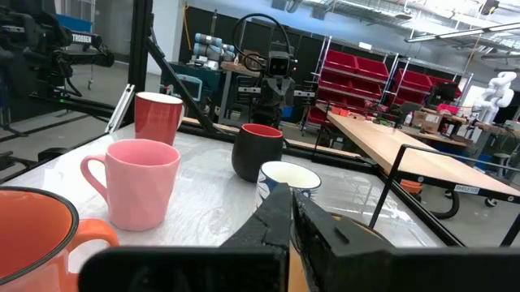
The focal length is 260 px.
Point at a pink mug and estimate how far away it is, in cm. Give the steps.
Pixel: (143, 170)
Edges: (81, 170), (170, 193)
Size in pixels = √((170 − 81)² + (193 − 170)²) = 92 px
Actual size ≈ 11.6 cm
Distance from the camera = focal length × actual size / size in pixels = 260 × 11.6 / 92 = 32.8 cm
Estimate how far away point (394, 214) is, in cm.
56.1
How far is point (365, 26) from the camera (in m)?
4.803
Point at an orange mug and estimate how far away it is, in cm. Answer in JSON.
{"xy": [44, 229], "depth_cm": 21.0}
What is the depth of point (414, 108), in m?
3.473
